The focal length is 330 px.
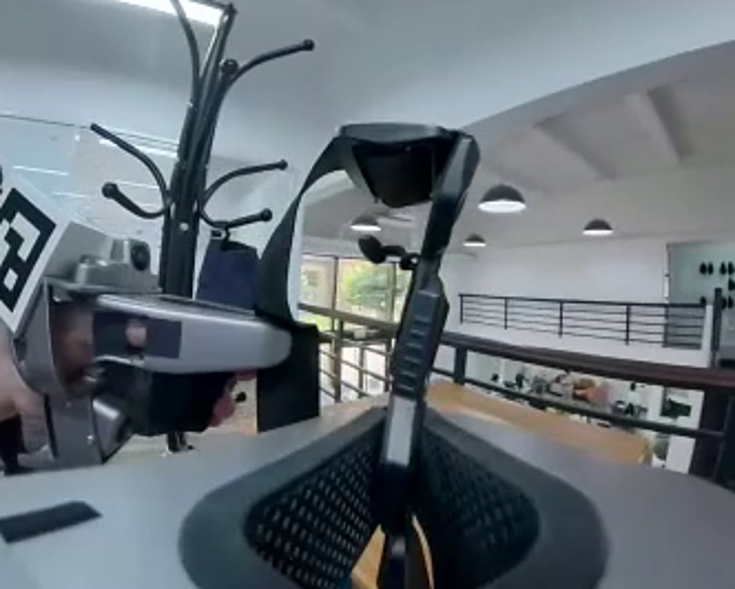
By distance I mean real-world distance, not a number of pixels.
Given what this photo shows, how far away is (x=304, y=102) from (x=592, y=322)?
564.4 cm

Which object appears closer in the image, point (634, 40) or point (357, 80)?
point (634, 40)

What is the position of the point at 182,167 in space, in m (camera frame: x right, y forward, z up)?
(-0.281, 0.454, 0.183)

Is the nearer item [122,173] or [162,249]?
[162,249]

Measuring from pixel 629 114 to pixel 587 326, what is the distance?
3.74 metres

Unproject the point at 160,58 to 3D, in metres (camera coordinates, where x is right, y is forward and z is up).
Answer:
(-1.847, 2.263, 1.941)

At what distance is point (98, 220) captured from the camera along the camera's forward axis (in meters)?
2.33

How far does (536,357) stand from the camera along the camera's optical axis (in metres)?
1.32

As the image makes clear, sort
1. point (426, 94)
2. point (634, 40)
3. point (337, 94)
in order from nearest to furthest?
point (634, 40)
point (426, 94)
point (337, 94)

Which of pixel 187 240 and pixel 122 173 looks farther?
pixel 122 173

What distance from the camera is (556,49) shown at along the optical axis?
1092 millimetres

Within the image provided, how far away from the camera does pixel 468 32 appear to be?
1.51 m

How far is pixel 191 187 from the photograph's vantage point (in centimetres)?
46.1

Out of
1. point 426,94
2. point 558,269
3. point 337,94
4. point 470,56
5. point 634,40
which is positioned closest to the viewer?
point 634,40

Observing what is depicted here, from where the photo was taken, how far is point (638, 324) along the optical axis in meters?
4.57

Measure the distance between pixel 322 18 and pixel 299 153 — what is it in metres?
1.27

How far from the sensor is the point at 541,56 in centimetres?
116.0

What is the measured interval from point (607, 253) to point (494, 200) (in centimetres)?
327.7

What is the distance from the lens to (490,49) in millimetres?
1399

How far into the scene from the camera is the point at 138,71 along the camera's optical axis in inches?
92.49

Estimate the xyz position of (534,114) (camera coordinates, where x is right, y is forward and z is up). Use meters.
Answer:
(0.778, 1.312, 0.844)

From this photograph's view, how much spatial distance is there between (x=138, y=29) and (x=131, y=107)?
0.66 metres

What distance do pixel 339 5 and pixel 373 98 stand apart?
870 mm
